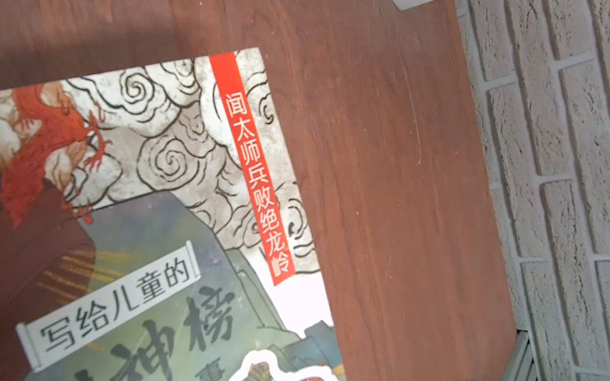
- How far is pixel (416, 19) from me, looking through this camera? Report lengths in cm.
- 42.4 centimetres
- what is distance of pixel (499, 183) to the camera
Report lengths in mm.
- 606 millimetres
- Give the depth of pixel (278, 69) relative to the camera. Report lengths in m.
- 0.227 metres
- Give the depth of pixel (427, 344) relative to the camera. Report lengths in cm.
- 35.0 centimetres
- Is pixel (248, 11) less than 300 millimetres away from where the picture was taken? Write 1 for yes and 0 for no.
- 1
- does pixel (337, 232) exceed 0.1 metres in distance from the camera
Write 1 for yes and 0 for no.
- 1
